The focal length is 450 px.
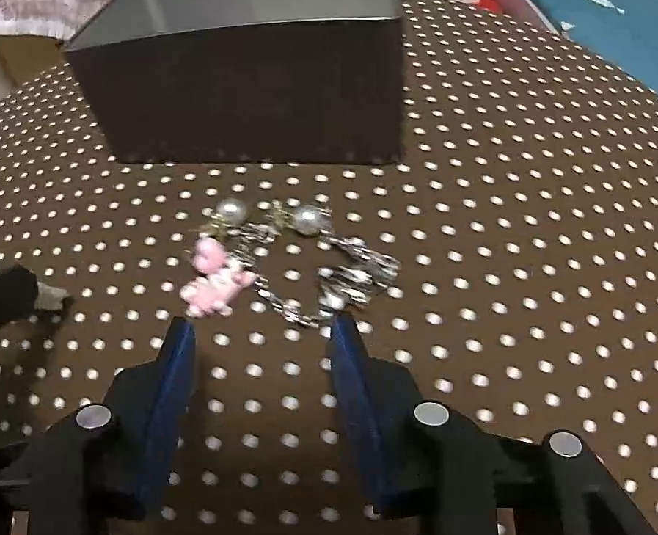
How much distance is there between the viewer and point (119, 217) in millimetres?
187

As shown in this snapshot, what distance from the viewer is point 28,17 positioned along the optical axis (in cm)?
62.7

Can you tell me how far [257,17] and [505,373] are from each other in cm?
15.0

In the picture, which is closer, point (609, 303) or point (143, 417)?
point (143, 417)

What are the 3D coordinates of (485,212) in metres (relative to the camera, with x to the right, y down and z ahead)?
(0.064, -0.021, 0.175)

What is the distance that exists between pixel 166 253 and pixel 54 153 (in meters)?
0.118

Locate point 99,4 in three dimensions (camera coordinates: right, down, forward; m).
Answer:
(-0.377, -0.445, 0.601)

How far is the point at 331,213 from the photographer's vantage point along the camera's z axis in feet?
0.594

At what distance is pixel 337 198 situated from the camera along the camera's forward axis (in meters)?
0.185

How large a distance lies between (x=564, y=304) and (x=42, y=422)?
191 millimetres

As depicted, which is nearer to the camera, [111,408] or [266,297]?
[111,408]

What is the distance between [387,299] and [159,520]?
0.342 feet

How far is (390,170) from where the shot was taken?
19.2cm

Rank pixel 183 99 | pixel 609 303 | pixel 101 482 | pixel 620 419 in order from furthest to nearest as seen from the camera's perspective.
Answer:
pixel 183 99
pixel 609 303
pixel 620 419
pixel 101 482

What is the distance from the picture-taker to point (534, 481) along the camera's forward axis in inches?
2.82

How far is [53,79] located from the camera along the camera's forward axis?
0.904 ft

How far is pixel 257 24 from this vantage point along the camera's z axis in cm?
14.3

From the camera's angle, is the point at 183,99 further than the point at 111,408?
Yes

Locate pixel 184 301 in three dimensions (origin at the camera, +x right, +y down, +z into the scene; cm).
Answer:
(-5.3, 1.3, 16.1)

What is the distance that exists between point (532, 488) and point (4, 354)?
0.609ft

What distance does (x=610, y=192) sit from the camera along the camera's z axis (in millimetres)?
177

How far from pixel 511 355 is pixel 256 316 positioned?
88 millimetres

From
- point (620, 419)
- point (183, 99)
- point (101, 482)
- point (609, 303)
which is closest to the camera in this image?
point (101, 482)
